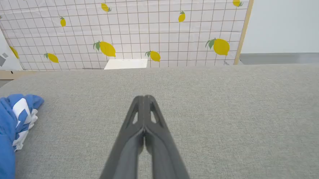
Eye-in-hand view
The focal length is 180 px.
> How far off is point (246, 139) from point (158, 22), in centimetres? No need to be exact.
72 centimetres
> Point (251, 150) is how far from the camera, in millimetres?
247 millimetres
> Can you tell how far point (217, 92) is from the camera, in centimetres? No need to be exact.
35 centimetres
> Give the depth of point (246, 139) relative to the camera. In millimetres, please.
262 millimetres
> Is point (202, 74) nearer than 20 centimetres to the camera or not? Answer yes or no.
no
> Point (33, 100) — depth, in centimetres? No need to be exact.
29 centimetres
